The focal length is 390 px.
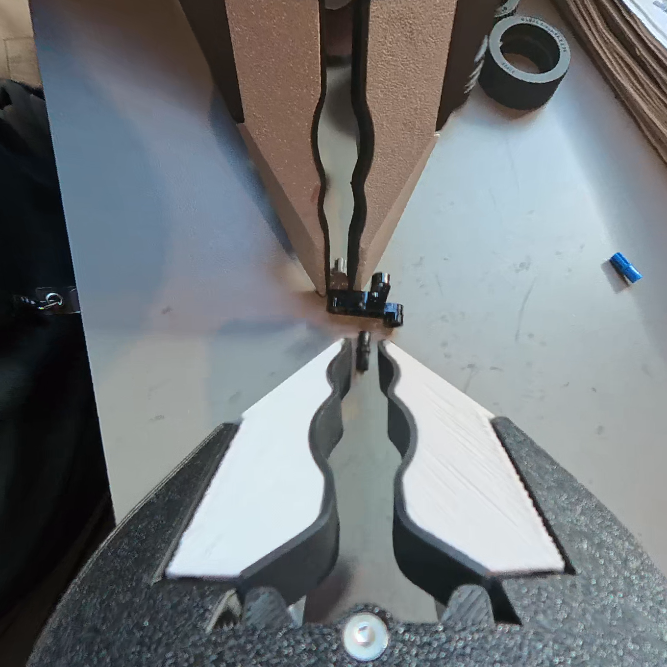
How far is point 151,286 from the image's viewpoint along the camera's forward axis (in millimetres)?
171

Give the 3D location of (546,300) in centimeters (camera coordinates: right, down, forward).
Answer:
(9.7, -1.4, 17.3)

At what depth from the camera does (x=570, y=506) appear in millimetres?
67

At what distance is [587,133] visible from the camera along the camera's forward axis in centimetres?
20.5

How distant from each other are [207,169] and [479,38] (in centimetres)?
11.9

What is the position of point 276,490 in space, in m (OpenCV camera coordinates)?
(-0.011, 0.031, 0.075)

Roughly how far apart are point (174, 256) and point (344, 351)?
9.2cm

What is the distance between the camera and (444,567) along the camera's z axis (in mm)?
61

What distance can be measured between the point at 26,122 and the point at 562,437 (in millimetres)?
400

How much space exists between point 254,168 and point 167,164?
0.037m

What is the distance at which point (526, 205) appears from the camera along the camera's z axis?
0.622 feet

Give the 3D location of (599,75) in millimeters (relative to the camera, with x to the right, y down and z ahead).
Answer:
(144, -136, 219)

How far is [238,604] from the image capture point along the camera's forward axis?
0.057m

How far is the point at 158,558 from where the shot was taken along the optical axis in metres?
0.063

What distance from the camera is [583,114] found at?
0.209m

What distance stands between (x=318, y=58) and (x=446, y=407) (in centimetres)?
10.5

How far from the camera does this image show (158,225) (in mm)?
181

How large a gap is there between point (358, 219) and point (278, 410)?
0.266 feet
